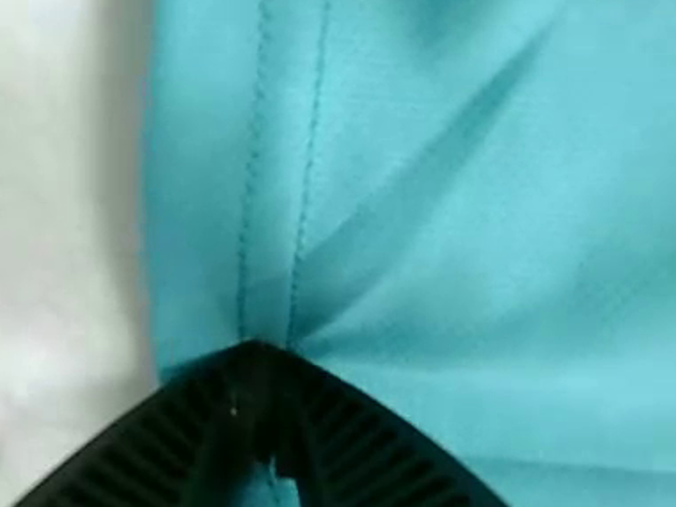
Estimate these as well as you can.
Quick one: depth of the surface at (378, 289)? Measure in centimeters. Around 13.2 cm
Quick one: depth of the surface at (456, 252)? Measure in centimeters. Around 13.1 cm
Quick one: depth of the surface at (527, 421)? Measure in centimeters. Around 14.9 cm
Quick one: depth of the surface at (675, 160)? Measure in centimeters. Around 13.3 cm
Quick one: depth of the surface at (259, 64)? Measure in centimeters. Around 11.5 cm
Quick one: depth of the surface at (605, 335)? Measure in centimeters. Around 14.2 cm
